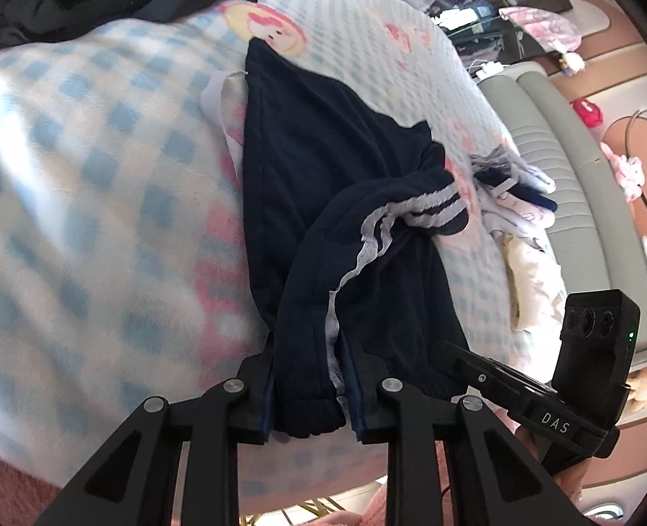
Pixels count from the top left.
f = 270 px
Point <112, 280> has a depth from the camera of 7.6cm.
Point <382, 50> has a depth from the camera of 38.6cm.
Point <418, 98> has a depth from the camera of 38.6cm.
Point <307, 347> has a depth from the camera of 9.7cm.
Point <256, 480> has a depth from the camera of 10.3cm.
